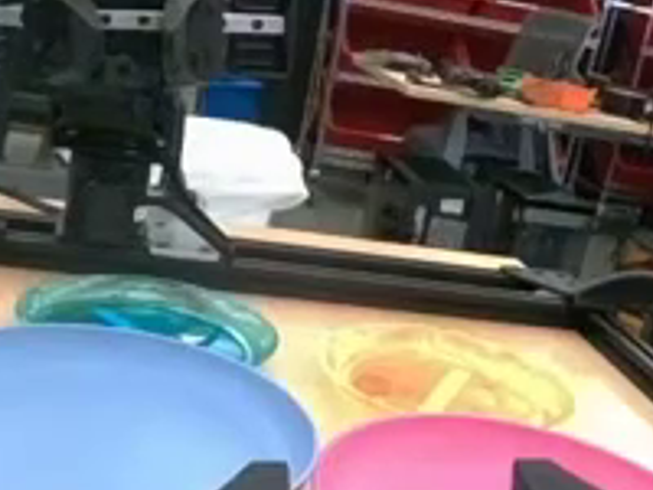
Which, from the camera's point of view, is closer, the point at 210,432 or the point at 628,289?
the point at 210,432

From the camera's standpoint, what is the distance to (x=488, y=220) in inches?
121.74

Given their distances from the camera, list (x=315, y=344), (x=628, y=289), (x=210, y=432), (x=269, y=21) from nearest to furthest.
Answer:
(x=210, y=432) < (x=269, y=21) < (x=315, y=344) < (x=628, y=289)

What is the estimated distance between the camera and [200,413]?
51.1 cm

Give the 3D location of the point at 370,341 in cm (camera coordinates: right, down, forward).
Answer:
(2.7, 6.2, 67.5)

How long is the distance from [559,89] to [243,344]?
2842mm

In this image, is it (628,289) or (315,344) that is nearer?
(315,344)

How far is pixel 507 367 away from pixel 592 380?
62mm

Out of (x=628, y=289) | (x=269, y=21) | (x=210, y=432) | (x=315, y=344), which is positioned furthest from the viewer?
(x=628, y=289)

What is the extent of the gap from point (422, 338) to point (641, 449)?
0.532 feet

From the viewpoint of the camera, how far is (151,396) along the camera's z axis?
1.704 ft

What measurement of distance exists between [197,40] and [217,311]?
0.576 feet

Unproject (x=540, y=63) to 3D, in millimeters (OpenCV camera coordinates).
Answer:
(783, -660, 3976)

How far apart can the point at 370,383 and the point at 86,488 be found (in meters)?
0.222

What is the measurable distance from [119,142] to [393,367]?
9.32 inches

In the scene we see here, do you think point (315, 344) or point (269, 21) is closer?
point (269, 21)

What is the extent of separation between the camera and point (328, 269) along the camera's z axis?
0.770 meters

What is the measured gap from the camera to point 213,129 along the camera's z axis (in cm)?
284.2

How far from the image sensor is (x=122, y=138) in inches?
27.69

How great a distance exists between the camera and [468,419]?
1.751ft

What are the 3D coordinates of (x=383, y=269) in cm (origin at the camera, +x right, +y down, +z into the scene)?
(4.3, 2.0, 80.9)

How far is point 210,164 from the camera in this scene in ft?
8.383

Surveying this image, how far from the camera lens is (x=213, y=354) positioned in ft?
1.755
